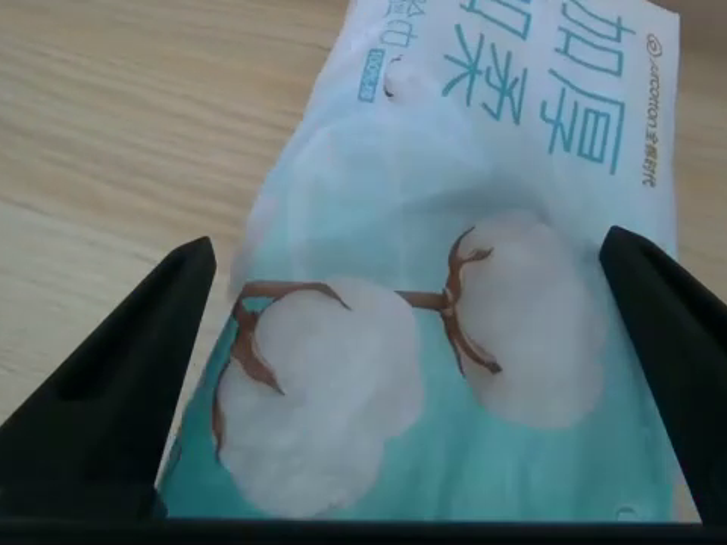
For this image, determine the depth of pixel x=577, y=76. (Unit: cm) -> 15.4 cm
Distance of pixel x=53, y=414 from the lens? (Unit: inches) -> 3.0 in
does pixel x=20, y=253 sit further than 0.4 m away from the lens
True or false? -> false
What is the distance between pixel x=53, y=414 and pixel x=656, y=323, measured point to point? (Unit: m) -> 0.109 m
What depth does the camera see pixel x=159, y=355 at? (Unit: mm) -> 92 mm
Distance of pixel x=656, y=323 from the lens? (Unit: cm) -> 9.9 cm
